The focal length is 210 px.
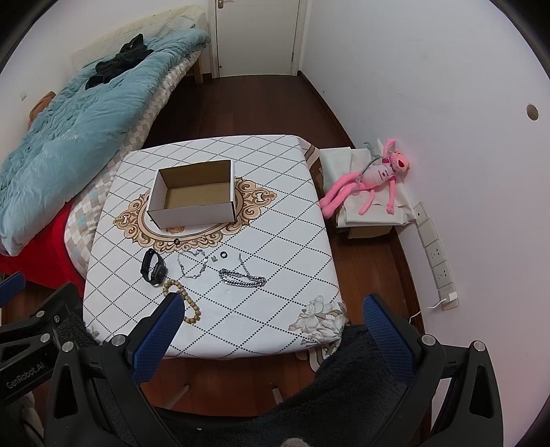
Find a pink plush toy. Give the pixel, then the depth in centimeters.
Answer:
(367,179), 81.6 centimeters

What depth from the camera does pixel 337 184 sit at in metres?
0.81

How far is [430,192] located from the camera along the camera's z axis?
0.63 m

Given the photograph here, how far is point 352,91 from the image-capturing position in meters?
1.02

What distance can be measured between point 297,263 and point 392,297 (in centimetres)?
67.4

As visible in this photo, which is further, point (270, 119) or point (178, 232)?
point (270, 119)

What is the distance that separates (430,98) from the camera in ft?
1.60

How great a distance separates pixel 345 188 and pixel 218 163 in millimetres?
549

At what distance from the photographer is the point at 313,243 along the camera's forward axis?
0.43 metres

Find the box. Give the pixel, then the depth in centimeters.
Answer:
[194,196], 46.4 centimeters

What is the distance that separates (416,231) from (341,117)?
3.094ft

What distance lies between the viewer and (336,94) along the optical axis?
121.5 centimetres

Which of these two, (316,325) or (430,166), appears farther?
(430,166)

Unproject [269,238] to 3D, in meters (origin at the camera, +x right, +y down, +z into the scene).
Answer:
(-0.008, 0.010, 0.427)

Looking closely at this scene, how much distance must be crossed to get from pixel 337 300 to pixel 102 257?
521mm

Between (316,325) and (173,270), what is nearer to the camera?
(316,325)

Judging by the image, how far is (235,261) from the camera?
399 mm

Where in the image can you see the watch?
(154, 267)

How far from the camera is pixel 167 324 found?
8.6 cm

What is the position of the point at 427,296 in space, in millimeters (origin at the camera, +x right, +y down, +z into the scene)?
(628, 258, 669)
